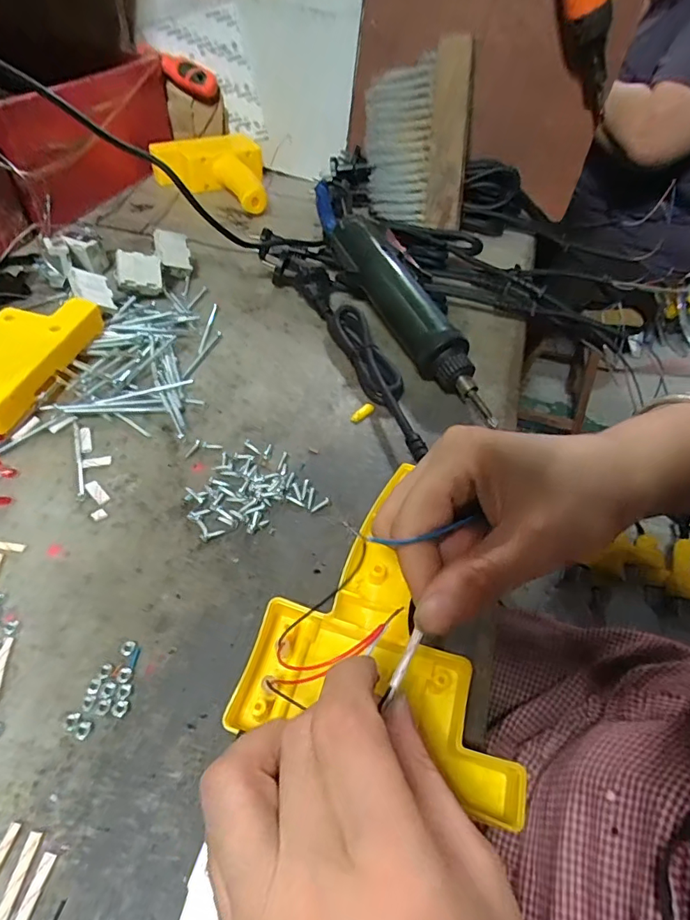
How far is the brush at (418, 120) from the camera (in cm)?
56.7
